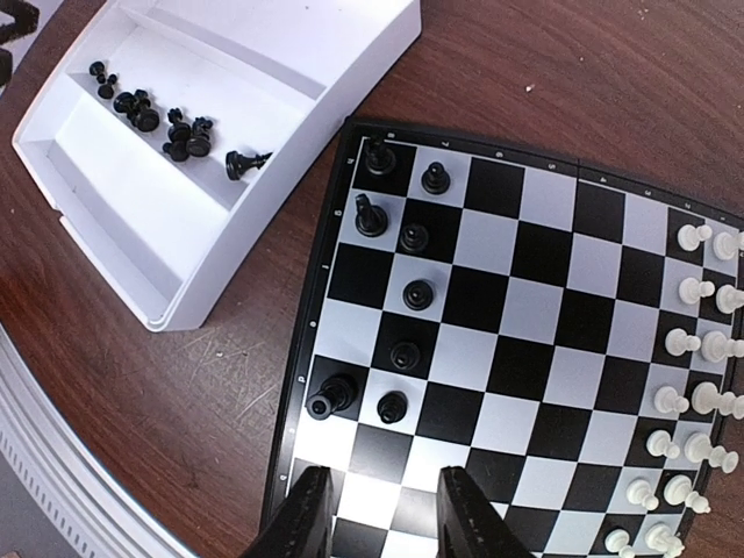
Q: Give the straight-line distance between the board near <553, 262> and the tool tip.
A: 156 millimetres
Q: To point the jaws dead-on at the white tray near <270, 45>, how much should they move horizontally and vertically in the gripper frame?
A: left: 83 millimetres and up: 143 millimetres
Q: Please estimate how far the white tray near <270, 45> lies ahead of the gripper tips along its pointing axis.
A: 238 millimetres
